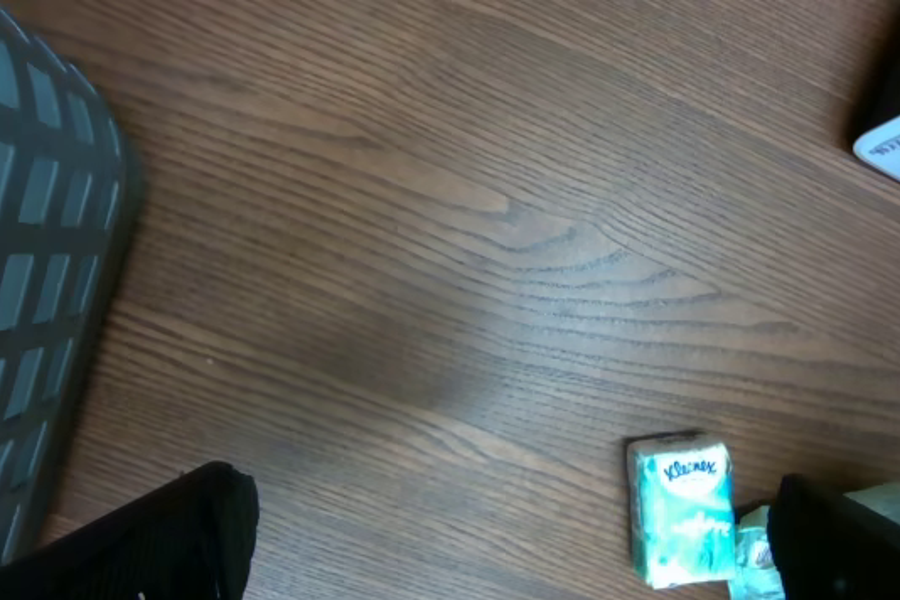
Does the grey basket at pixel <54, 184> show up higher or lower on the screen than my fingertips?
higher
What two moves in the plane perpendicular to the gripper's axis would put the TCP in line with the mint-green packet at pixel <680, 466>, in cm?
right by 9.1 / down by 13.0
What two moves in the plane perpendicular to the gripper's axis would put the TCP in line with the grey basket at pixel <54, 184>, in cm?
left by 15.4 / up by 2.8
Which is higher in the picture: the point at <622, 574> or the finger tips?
the finger tips
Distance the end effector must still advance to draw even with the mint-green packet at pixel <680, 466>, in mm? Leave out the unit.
150
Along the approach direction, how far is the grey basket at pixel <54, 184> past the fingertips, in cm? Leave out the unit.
11.3
